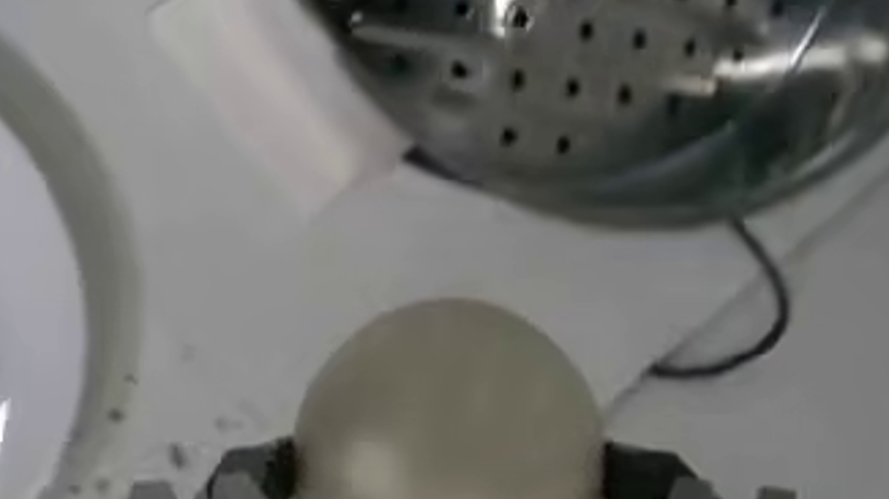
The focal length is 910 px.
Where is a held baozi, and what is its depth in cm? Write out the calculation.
Pixel: (443, 421)
Opposite edges: (298, 421), (601, 421)
Apparent span = 601 - 298 = 303 px
Physical span ~ 7.7 cm
Distance from the camera = focal length * physical span / apparent span = 910 * 7.7 / 303 = 23.1 cm
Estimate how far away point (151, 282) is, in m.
0.470
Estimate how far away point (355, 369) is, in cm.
22.9
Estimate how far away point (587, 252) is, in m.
0.543
